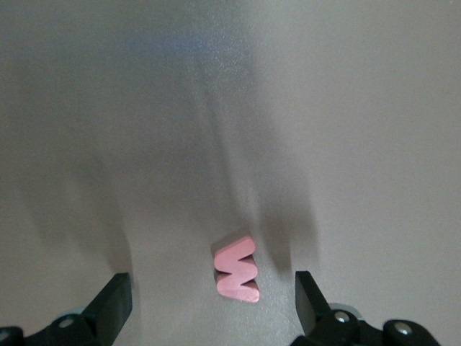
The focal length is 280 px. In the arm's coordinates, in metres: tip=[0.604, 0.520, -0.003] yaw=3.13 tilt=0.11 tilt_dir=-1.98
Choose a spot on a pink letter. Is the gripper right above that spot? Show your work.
Pink letter: pixel (238, 269)
Where the gripper would land: (213, 275)
Offset right in the picture ≈ 0.014 m
Offset up in the picture ≈ 0.007 m
Picture right, in the arm's axes = (cos(yaw), sin(yaw)) = (cos(3.13), sin(3.13)) = (-1.000, 0.012)
Picture up, in the arm's axes = (-sin(yaw), cos(yaw)) = (-0.012, -1.000)
Move = offset right × picture right + offset up × picture up = 0.014 × (-1.000, 0.012) + 0.007 × (-0.012, -1.000) = (-0.014, -0.007) m
New position = tip + move = (0.604, 0.520) + (-0.014, -0.007) = (0.590, 0.513) m
Length of the move = √((-0.014)² + (-0.007)²) = 0.016 m
Lined up (within 0.02 m)? 0.016 < 0.02, so yes
